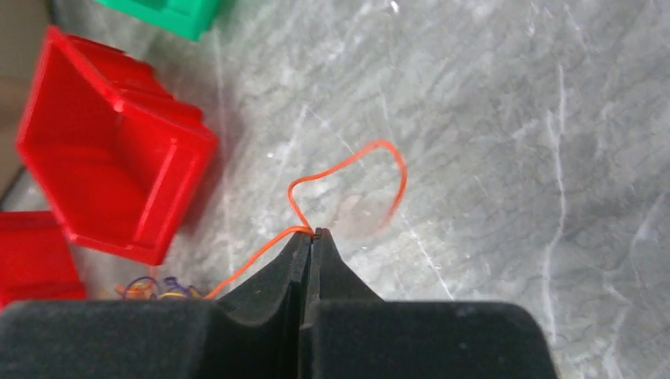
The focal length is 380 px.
When you look at this photo, can you tell me which of the two, pixel [308, 294] or pixel [187, 294], is positioned farther away from the camera that took it? Pixel [187, 294].
Which of these two is further from the camera: pixel [434, 3], pixel [208, 37]? Pixel [208, 37].
Pixel [56, 192] — depth? 12.0 in.
